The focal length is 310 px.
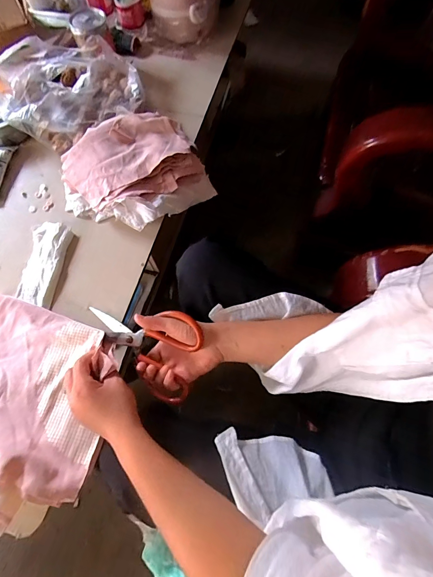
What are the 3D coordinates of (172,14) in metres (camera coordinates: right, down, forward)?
(-0.104, -0.647, 0.659)

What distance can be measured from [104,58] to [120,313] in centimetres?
52.4

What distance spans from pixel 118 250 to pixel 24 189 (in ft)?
0.810

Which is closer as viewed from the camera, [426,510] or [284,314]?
[426,510]

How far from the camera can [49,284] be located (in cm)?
53.0

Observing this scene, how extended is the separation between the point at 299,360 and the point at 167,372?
18.8 cm

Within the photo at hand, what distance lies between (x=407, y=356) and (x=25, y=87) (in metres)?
0.833

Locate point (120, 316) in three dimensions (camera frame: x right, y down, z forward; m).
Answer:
(-0.165, 0.045, 0.533)

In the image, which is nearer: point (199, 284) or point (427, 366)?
point (427, 366)

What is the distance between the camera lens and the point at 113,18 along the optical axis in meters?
0.736

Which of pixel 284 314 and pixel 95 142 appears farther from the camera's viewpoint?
pixel 95 142

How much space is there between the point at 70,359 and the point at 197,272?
0.786 ft

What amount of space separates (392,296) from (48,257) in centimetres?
53.1

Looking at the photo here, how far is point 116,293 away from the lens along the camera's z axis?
0.542 meters

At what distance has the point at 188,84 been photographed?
774 millimetres

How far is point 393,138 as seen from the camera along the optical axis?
0.508 meters

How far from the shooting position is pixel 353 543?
0.812 ft

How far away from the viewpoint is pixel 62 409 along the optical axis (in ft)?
1.518

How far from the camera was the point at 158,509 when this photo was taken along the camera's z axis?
0.351 meters

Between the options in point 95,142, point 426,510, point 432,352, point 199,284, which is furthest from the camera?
point 95,142

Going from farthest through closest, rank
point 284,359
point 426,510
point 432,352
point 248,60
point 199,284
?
1. point 248,60
2. point 199,284
3. point 284,359
4. point 432,352
5. point 426,510

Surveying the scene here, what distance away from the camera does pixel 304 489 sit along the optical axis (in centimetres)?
43.0

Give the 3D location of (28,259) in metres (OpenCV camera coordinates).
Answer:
(-0.341, -0.056, 0.549)
